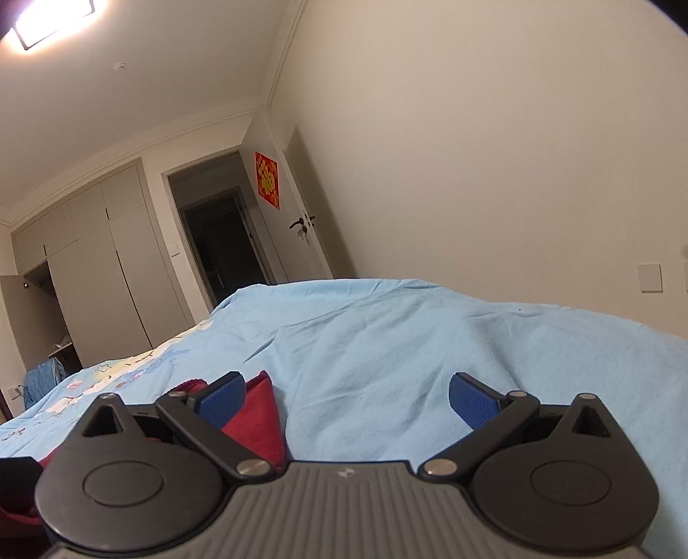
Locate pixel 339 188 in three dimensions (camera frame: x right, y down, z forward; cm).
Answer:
(-6.2, -82.8, 228.4)

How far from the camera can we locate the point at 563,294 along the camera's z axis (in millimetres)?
1096

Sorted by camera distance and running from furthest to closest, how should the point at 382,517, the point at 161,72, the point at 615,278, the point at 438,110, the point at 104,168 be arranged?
1. the point at 104,168
2. the point at 161,72
3. the point at 438,110
4. the point at 615,278
5. the point at 382,517

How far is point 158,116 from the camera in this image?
89.56 inches

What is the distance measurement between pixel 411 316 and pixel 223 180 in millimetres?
4016

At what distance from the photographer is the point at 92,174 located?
2.215 meters

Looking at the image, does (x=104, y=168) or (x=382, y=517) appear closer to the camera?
(x=382, y=517)

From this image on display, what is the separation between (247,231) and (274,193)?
6.197ft

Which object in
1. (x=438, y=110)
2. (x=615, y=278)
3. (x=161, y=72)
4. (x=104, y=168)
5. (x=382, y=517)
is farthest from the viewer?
(x=104, y=168)

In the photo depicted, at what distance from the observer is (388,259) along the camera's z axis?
7.042 ft

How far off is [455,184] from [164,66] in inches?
91.51

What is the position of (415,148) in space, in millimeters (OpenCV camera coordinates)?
(338, -762, 1466)

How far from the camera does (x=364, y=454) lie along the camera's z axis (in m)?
0.152

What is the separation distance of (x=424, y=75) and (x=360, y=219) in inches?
46.79

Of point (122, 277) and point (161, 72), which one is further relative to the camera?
point (122, 277)

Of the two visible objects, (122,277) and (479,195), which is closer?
(479,195)

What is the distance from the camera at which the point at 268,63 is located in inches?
89.17

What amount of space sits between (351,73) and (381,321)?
5.923 feet

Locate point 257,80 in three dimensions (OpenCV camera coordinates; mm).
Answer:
(-875, -2125, 2474)

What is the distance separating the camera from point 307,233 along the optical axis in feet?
7.401

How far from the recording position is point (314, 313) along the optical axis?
1.742 ft

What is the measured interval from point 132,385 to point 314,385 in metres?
0.573

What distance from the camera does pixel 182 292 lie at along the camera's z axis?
2598mm
